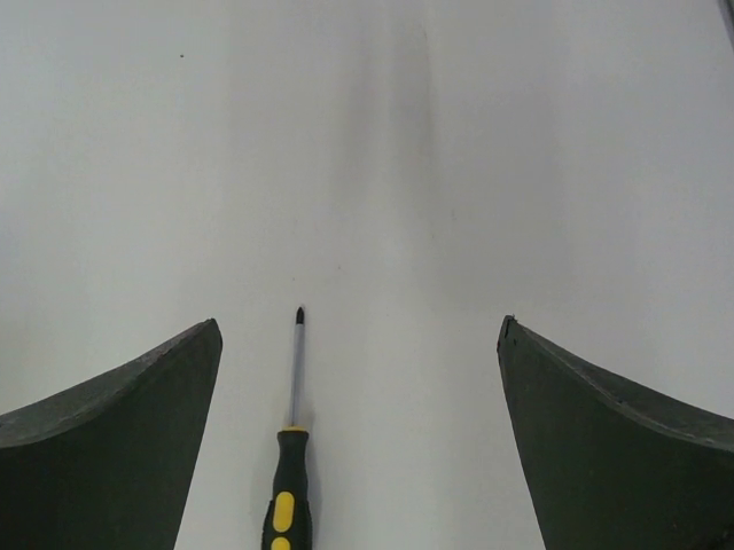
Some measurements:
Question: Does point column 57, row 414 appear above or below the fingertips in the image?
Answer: Below

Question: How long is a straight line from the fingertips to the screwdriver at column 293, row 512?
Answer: Approx. 15.5 cm

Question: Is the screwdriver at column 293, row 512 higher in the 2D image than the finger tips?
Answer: No

